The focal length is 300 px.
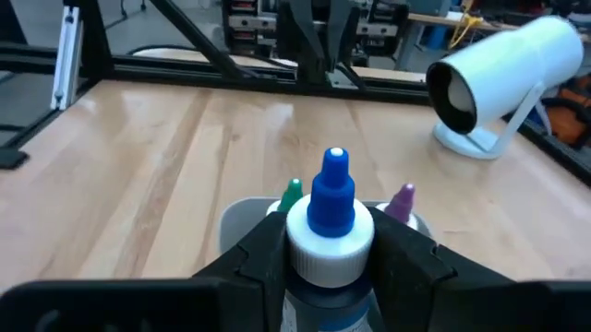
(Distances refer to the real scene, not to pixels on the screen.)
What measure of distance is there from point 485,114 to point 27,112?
96.52 inches

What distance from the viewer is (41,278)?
8.83 inches

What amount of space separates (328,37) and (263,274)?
0.232 metres

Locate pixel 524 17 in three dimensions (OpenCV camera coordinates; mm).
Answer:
(1556, -1024, 2033)

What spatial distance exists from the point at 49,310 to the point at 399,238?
7.2 centimetres

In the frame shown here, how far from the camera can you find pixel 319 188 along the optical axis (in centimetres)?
8.2

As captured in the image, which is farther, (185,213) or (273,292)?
(185,213)

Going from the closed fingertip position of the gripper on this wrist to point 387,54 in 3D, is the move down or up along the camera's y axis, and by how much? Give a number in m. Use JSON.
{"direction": "up", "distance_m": 0.142}

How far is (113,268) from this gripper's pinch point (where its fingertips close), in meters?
0.211

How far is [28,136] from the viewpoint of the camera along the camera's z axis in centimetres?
35.9

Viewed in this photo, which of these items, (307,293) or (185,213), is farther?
(185,213)

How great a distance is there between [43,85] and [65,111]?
240.8 centimetres

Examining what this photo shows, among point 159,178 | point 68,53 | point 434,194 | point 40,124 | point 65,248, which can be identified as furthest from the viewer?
point 68,53

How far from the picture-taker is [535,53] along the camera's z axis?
0.359m

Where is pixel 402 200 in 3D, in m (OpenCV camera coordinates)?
(0.056, 0.018, 0.161)

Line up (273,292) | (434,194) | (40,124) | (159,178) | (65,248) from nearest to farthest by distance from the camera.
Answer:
(273,292) → (65,248) → (159,178) → (434,194) → (40,124)

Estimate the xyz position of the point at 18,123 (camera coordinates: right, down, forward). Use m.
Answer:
(-1.659, -0.267, 1.777)

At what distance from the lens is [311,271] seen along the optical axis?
3.40 inches

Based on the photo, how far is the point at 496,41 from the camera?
374 millimetres

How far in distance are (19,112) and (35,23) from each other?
1450mm

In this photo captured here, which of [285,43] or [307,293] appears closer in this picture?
[307,293]

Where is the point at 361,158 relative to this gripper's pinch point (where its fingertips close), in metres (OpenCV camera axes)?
(0.075, -0.031, 0.292)

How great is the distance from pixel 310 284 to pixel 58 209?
293 mm

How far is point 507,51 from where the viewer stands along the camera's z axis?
363 millimetres

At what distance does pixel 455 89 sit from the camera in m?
0.406

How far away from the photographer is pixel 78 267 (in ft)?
0.769

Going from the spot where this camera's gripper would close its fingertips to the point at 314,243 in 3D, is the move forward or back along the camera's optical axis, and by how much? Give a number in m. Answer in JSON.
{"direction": "back", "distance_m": 0.025}
